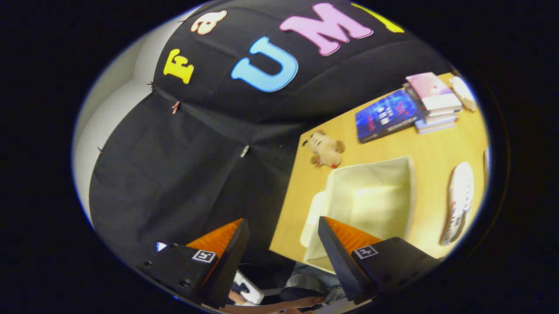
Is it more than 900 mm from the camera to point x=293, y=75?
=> no
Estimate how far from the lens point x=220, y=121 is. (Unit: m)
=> approx. 0.984 m
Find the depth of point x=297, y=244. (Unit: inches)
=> approx. 18.9 in
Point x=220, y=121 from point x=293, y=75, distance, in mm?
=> approx. 675 mm
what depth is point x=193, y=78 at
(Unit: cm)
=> approx. 66.8 cm
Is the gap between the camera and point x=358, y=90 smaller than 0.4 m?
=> no
